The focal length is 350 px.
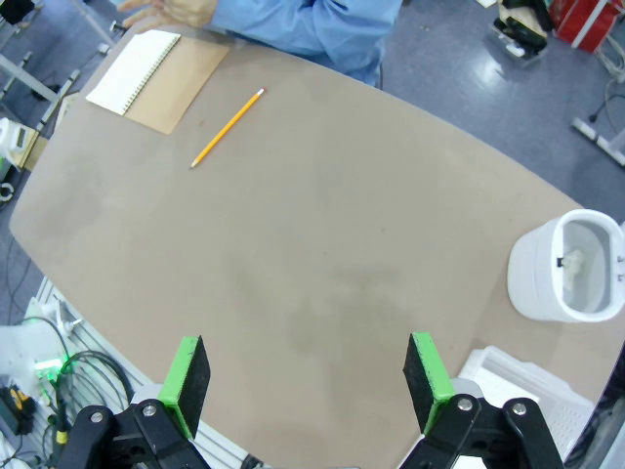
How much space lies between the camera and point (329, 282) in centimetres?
50.0

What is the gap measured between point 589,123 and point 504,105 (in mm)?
535

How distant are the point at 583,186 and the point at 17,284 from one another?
120.90 inches

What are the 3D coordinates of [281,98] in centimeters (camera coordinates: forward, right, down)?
(56.4, -5.4, -24.4)

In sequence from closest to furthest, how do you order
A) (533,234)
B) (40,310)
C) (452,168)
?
(533,234), (452,168), (40,310)

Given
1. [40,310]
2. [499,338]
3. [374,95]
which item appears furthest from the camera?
[40,310]

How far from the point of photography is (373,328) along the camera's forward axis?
481 mm

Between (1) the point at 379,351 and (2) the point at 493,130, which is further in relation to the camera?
(2) the point at 493,130

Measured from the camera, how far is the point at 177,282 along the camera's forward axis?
1.733ft

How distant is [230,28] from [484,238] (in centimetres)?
52.7

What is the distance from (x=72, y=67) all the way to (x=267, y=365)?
2.340 metres

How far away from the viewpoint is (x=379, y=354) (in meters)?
0.474

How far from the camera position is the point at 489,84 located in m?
1.473

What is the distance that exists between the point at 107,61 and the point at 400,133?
2.215ft

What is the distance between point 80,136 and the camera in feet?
2.020

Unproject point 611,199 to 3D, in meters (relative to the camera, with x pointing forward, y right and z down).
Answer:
(1.307, 1.485, -0.213)

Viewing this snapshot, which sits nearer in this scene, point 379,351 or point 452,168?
point 379,351

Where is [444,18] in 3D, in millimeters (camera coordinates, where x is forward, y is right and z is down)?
(1572, 716, -1226)

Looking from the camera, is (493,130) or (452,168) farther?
(493,130)

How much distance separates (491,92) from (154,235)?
1621mm

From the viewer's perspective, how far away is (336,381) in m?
0.474

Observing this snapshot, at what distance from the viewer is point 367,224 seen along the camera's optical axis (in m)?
0.508

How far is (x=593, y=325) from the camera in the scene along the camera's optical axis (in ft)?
1.421
